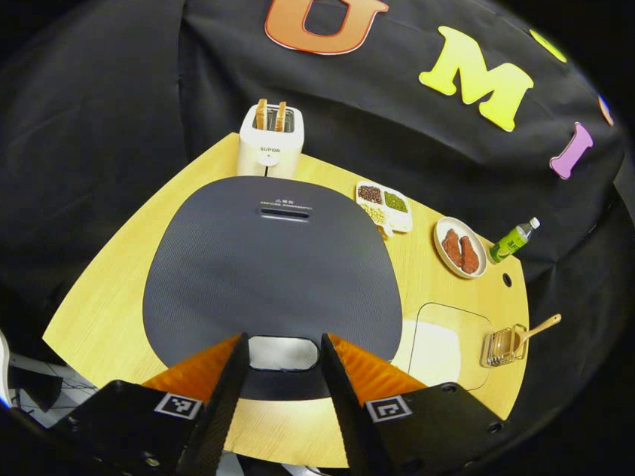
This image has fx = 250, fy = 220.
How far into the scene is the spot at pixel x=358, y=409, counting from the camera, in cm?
about 7 centimeters
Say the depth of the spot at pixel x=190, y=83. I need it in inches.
about 21 inches
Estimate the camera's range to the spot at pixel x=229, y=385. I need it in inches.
about 4 inches
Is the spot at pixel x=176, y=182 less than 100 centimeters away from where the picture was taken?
yes
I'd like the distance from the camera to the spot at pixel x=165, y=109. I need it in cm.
about 54 centimeters
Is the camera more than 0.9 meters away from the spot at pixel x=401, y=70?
no
